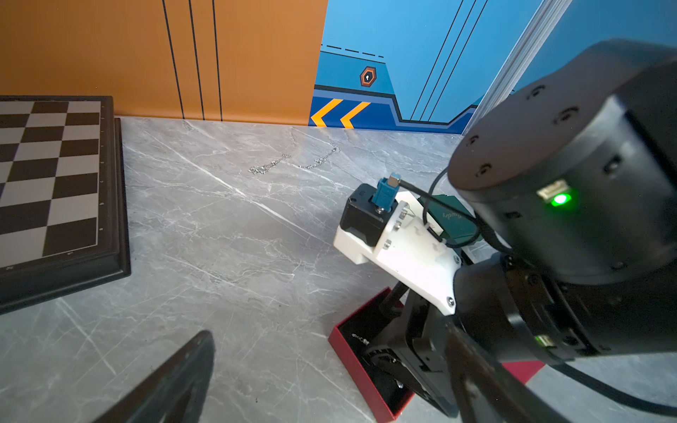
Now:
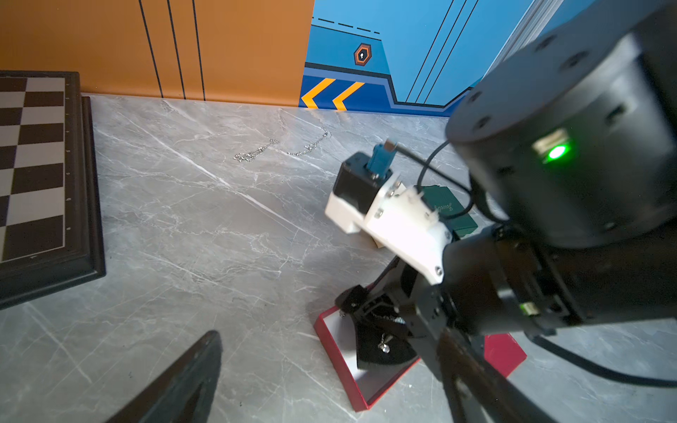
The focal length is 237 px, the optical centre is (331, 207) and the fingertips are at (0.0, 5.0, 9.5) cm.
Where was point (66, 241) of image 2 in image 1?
[99, 240]
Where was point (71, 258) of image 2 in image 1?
[102, 255]
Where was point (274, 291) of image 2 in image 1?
[288, 293]
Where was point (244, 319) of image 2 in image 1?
[259, 318]
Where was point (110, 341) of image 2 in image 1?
[133, 335]
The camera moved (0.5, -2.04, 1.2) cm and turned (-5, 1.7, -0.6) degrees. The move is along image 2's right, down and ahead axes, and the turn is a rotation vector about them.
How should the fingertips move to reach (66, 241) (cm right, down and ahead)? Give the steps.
Match in image 1: (99, 240)
Lens distortion: small
With the camera's turn undone = (99, 240) rotated by (5, -1.7, 0.6) degrees = (87, 217)
Disparity in y = 217 - 241 = -24 px
Pixels from centre = 217 - 207 = 10 px
Depth = (focal length · move down - pixels from centre · move ahead) / disparity = (237 · (-2.04) - 10 · 1.2) / (-24) = (-483.48 - 12) / (-24) = -495.48 / (-24) = 20.6 cm
Right of the camera ≈ -23.0 cm
Down from the camera ≈ 2.8 cm
Offset = (right, down, depth) - fingertips = (-23.0, 2.8, 20.6) - (0.0, 5.0, 9.5) = (-23.0, -2.2, 11.1) cm
Between the fingers? no
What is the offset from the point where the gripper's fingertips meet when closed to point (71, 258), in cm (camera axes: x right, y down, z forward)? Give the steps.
Match in image 1: (102, 255)
Lens distortion: small
With the camera's turn undone = (102, 255) rotated by (5, -1.7, 0.6) degrees = (91, 232)
Disparity in y = 232 - 258 = -26 px
Pixels from centre = 232 - 207 = 25 px
Depth = (focal length · move down - pixels from centre · move ahead) / disparity = (237 · (-2.04) - 25 · 1.2) / (-26) = (-483.48 - 30) / (-26) = -513.48 / (-26) = 19.7 cm
Right of the camera ≈ -21.6 cm
Down from the camera ≈ 4.0 cm
Offset = (right, down, depth) - fingertips = (-21.6, 4.0, 19.7) - (0.0, 5.0, 9.5) = (-21.6, -1.0, 10.2) cm
Between the fingers? no
